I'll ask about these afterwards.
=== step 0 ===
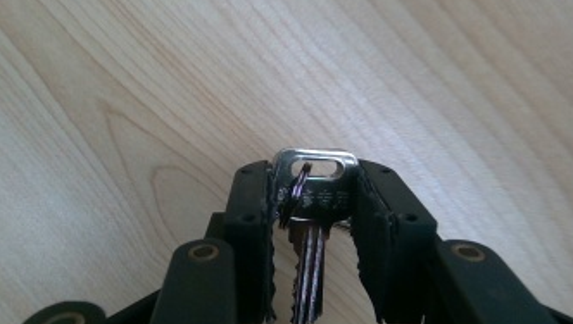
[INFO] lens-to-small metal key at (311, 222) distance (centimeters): 9.9
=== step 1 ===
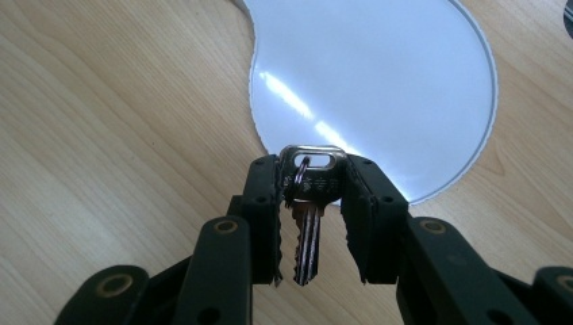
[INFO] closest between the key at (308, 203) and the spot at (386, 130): key at (308, 203)
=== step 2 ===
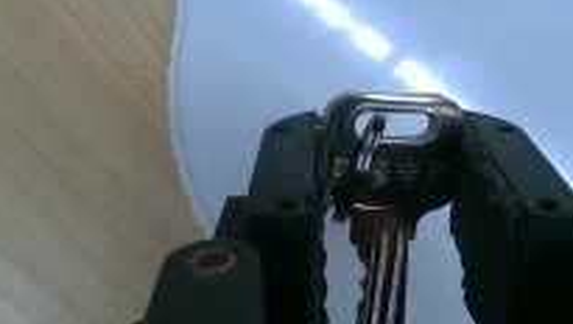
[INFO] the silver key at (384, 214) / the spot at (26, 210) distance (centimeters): 13.3
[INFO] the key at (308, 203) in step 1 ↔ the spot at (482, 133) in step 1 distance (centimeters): 15.9
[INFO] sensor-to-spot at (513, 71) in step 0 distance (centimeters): 14.3
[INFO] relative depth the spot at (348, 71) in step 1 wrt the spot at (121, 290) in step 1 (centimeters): 14.4
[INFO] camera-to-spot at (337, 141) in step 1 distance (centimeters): 19.5
